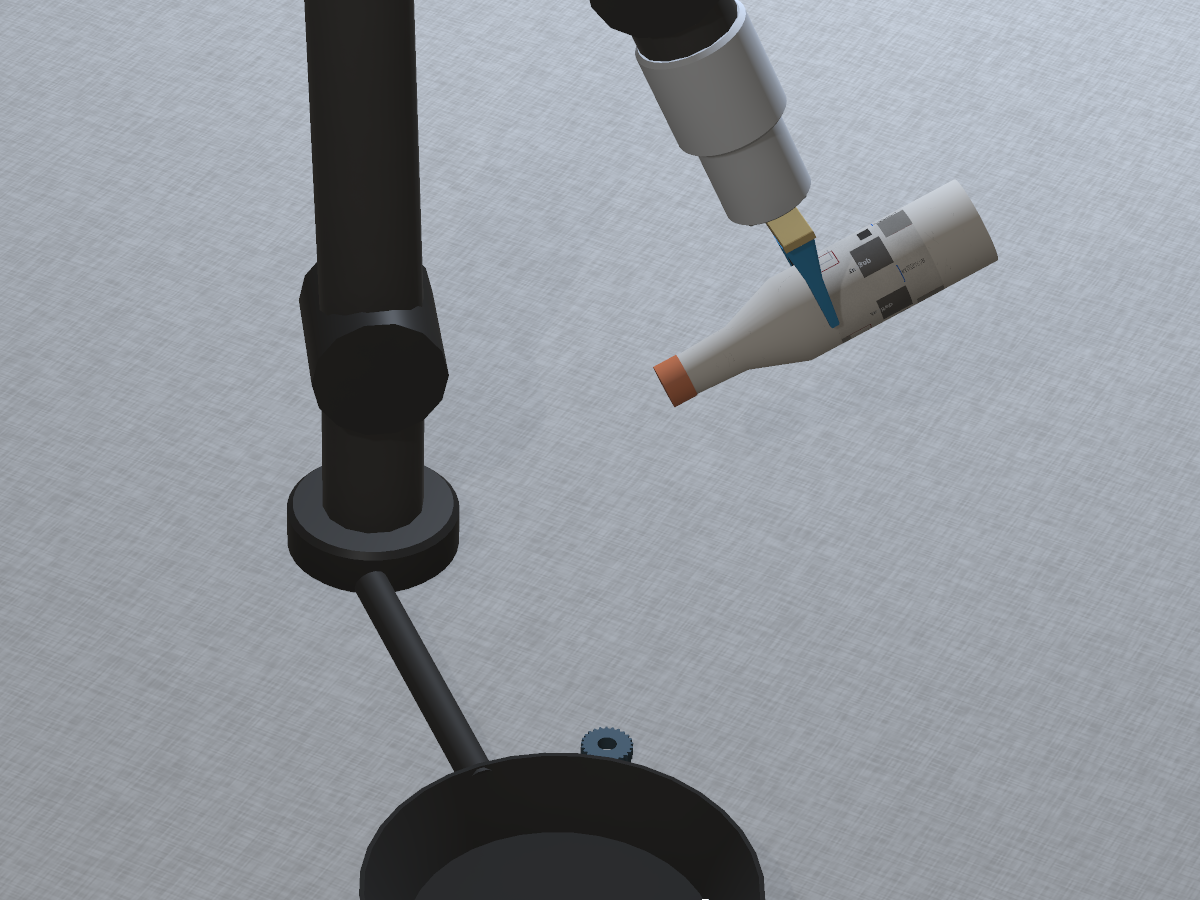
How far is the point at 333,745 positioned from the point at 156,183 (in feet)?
2.159

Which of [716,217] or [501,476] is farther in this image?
[716,217]

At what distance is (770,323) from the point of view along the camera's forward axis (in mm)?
2760

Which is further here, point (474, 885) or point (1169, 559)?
point (1169, 559)

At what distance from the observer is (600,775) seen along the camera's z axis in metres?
2.615

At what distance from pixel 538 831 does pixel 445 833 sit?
6.1cm

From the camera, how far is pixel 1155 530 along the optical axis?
2.889m

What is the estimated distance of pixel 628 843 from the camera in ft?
8.575

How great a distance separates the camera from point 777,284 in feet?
9.077

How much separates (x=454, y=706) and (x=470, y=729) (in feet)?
0.061

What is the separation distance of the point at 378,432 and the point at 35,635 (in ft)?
0.853

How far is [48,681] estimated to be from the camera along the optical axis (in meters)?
2.727

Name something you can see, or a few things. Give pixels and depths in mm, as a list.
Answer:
- bottle (855, 289): 2755 mm

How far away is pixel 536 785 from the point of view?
2.616 metres

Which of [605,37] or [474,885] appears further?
[605,37]

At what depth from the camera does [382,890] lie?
2.538 m

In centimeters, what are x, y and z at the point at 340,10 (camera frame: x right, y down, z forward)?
(-15.6, -26.4, 256.7)

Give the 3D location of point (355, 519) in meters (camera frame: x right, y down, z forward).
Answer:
(-0.160, 0.046, 2.799)
